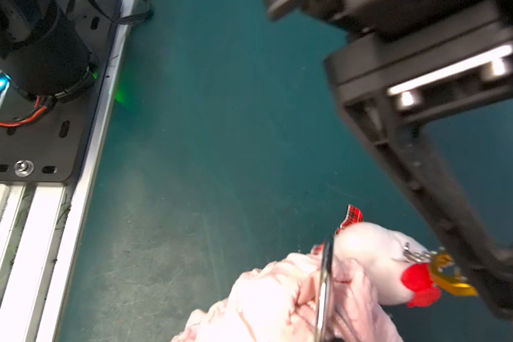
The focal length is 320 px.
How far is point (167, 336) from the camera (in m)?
0.24
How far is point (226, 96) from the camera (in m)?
0.32
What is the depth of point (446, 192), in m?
0.10
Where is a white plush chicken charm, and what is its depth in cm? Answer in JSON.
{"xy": [376, 246], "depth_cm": 14.9}
